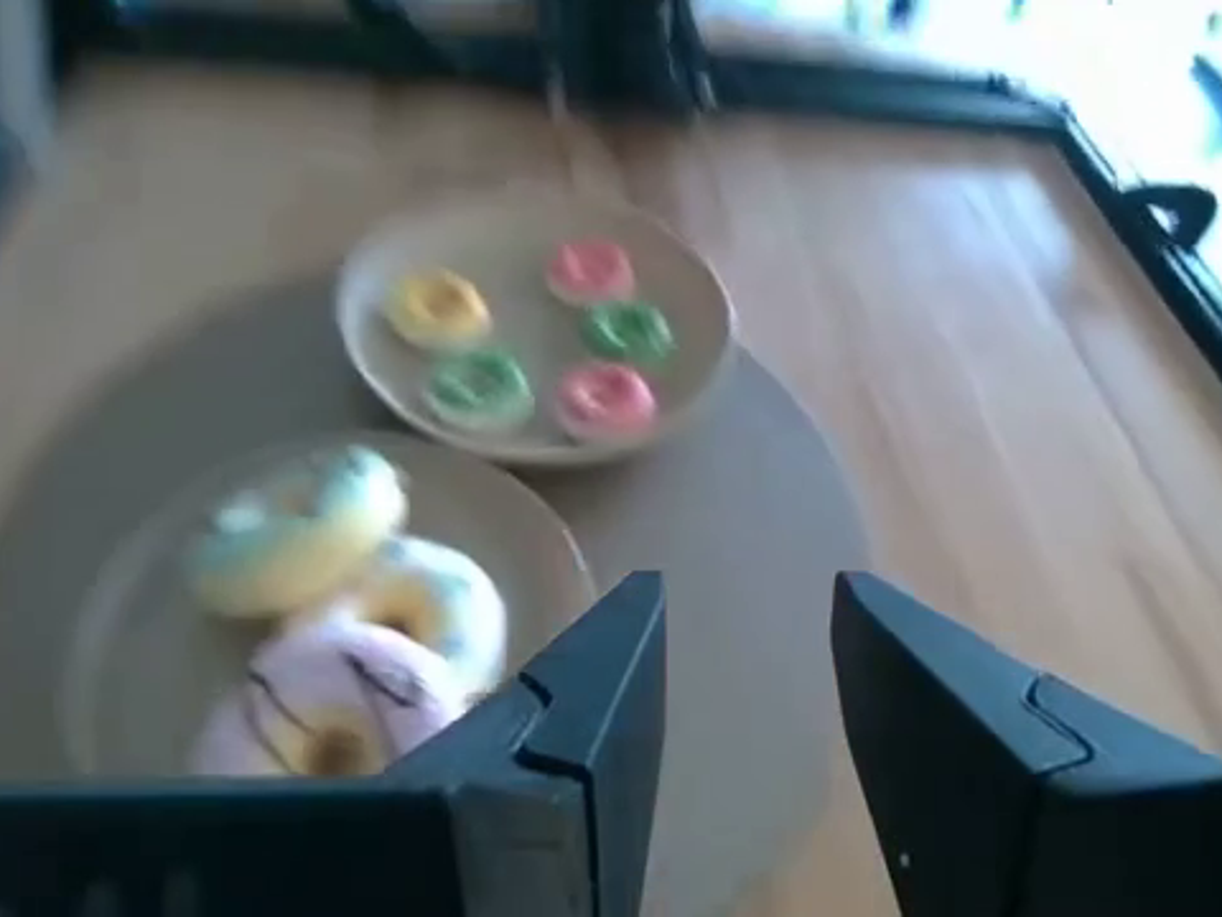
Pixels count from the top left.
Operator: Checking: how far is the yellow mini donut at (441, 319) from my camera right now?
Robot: 41.1 centimeters
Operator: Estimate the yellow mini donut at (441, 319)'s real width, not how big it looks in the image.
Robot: 4.9 centimeters
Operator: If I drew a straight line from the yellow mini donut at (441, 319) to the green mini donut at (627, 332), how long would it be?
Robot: 9.3 centimeters
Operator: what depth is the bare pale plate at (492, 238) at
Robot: 45.8 centimeters
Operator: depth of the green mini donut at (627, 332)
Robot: 42.7 centimeters
